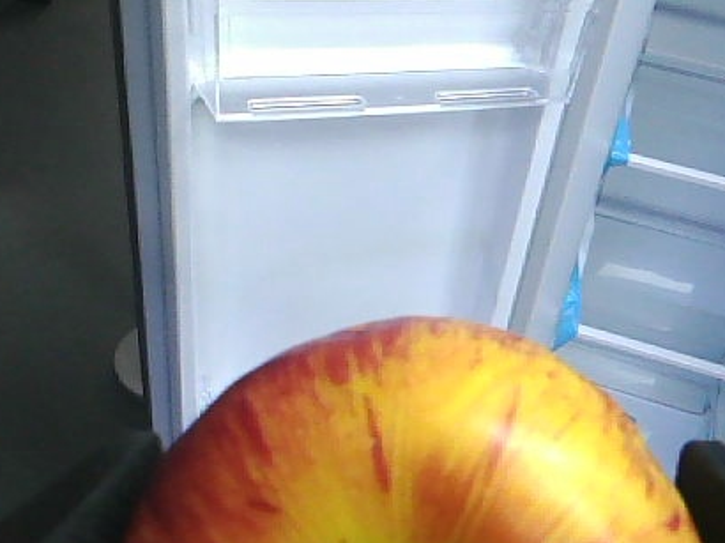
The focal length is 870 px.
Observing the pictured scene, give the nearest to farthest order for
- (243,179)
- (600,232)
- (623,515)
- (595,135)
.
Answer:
(623,515) < (243,179) < (595,135) < (600,232)

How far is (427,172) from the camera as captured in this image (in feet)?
2.46

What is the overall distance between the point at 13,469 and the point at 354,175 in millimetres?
1229

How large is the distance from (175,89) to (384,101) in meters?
0.14

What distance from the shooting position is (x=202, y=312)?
74.3 cm

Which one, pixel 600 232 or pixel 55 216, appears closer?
pixel 600 232

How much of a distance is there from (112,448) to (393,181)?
64.6 centimetres

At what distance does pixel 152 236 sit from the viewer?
703 mm

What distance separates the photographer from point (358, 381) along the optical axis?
0.304 feet

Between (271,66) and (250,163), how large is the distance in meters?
0.09

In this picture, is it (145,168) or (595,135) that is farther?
(595,135)

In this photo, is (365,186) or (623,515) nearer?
(623,515)

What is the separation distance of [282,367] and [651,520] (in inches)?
1.71

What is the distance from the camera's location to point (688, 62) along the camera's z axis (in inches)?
47.67

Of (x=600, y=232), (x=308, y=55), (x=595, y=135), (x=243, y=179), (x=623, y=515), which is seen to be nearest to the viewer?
(x=623, y=515)

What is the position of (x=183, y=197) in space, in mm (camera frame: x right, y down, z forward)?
(-132, -55, 659)

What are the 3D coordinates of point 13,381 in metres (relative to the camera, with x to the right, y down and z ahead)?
(-0.711, 0.225, 1.853)

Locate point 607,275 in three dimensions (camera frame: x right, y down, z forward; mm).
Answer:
(409, 6, 1439)

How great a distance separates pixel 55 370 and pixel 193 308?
1.28m

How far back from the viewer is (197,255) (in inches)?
27.68

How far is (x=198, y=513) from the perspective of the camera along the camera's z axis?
0.09m

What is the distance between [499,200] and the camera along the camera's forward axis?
0.78 meters

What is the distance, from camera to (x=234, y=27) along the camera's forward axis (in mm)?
593
